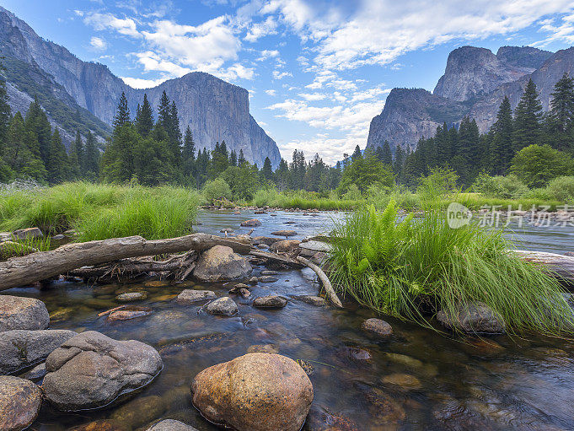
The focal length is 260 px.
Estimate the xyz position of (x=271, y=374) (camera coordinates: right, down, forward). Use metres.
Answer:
(-0.10, 1.08, 1.78)

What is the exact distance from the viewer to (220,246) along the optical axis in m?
5.45

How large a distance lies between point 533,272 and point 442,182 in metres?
1.68

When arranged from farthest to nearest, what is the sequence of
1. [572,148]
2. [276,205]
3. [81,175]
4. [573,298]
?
[81,175] > [572,148] > [276,205] > [573,298]

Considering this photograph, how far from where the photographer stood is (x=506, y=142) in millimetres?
54516

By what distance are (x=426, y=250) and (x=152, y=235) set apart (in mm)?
5230

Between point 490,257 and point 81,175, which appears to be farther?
point 81,175

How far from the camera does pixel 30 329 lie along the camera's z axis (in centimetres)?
291

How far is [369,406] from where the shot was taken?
6.55 feet

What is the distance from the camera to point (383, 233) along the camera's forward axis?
378 cm

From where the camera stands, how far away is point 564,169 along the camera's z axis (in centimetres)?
3610

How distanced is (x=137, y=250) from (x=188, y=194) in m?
6.10

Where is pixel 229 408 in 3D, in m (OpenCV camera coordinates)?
(-0.37, 1.28, 1.75)

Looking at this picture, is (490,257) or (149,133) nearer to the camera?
(490,257)

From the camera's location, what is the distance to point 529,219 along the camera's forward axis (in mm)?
17032

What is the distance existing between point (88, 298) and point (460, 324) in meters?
5.08

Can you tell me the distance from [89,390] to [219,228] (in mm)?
9550

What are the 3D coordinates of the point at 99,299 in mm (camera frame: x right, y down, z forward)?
(-2731, 1230, 3927)

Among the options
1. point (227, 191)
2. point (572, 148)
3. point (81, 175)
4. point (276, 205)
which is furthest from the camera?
point (81, 175)

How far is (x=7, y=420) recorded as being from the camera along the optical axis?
1.68 metres

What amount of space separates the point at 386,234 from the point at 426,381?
197 centimetres

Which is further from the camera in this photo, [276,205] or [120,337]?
[276,205]

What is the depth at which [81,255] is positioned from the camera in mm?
3873
